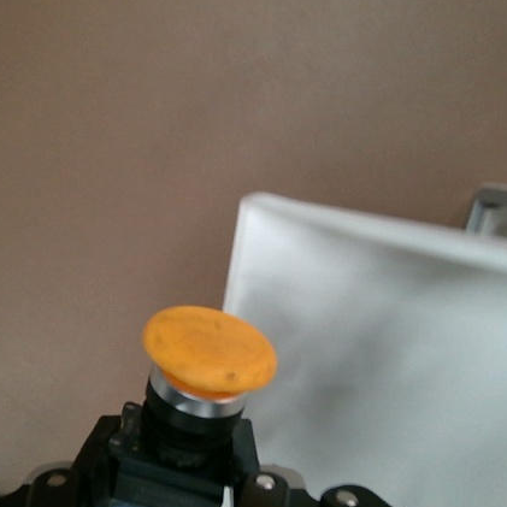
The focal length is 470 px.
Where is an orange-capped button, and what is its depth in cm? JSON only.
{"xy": [217, 355], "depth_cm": 12.6}
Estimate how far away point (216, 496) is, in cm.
13.4
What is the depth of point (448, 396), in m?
0.209
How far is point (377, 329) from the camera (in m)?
0.209
